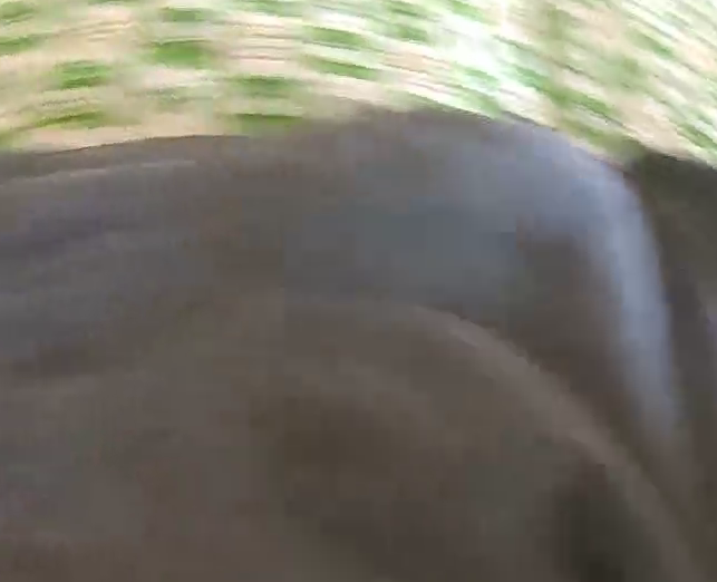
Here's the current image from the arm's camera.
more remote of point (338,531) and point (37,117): point (37,117)
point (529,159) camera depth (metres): 0.231
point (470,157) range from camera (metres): 0.226
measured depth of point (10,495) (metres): 0.152
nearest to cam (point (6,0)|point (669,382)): point (669,382)
